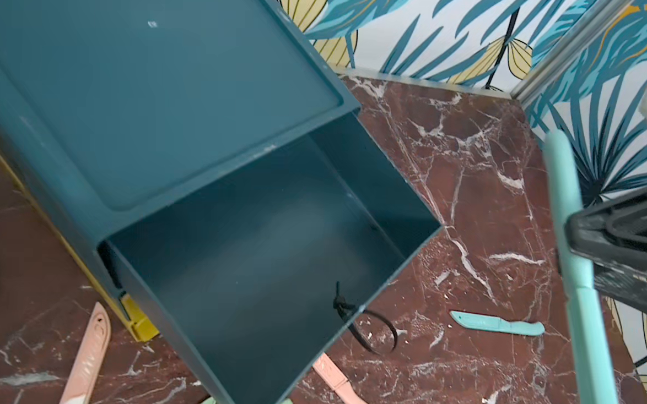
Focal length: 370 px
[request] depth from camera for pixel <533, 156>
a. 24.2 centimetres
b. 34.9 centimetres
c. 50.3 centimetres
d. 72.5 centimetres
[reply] d
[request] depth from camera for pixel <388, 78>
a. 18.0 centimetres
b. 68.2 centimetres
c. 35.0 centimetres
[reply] b
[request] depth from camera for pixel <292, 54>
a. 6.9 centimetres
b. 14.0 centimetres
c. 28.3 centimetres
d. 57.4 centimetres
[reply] c
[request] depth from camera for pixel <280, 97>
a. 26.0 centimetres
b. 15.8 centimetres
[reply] a
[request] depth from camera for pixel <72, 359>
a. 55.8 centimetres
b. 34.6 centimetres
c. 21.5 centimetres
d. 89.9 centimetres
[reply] b
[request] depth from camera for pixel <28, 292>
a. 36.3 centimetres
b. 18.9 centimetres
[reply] a
